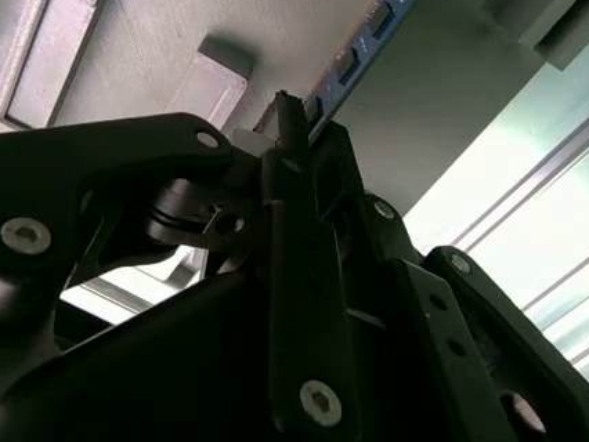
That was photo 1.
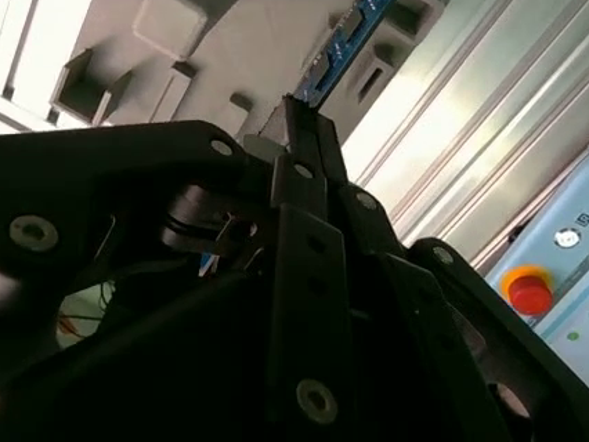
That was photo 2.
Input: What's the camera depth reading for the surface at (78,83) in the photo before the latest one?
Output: Approx. 16.9 centimeters
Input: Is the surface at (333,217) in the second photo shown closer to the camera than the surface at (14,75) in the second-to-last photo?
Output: Yes
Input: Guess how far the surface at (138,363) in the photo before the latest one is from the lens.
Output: Approx. 6.8 centimeters
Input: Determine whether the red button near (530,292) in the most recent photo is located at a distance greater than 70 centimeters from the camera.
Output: No
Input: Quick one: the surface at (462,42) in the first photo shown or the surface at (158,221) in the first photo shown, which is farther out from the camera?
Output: The surface at (462,42) in the first photo shown
